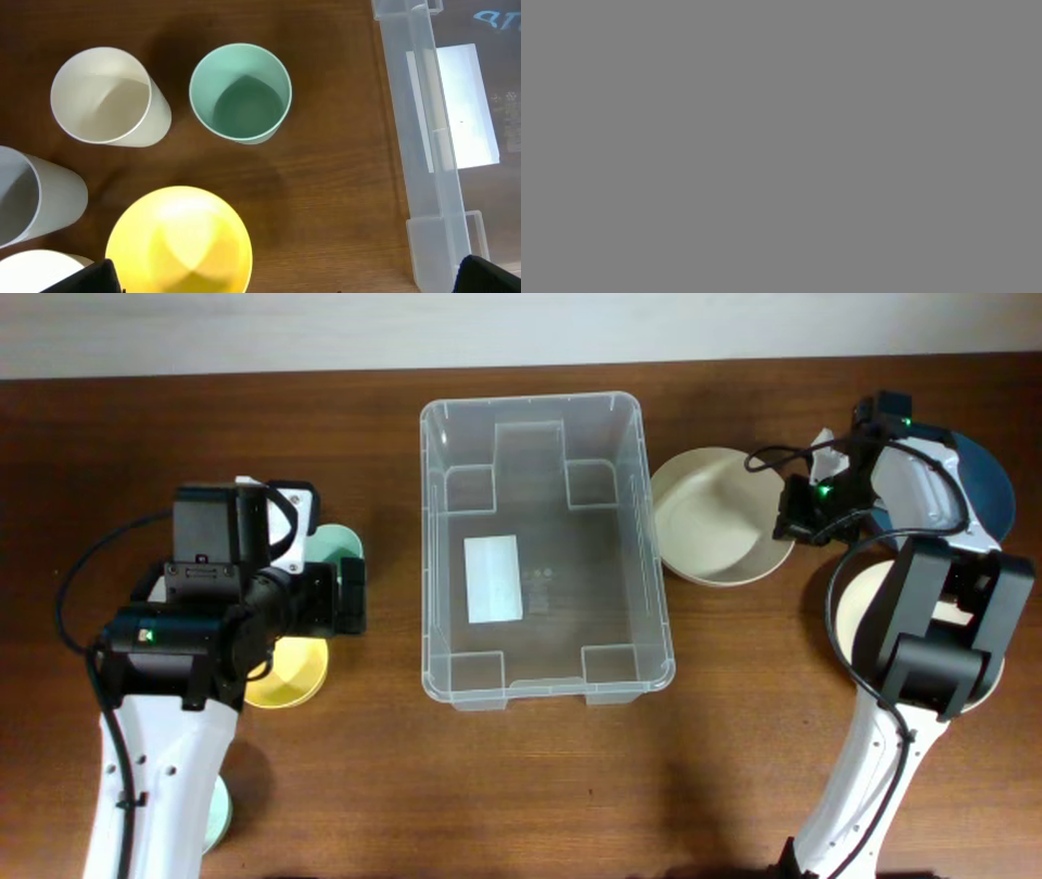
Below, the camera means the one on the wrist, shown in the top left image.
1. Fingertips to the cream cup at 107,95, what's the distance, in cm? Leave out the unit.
29.8
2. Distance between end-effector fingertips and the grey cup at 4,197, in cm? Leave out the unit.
33.0
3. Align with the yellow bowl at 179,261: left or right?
left
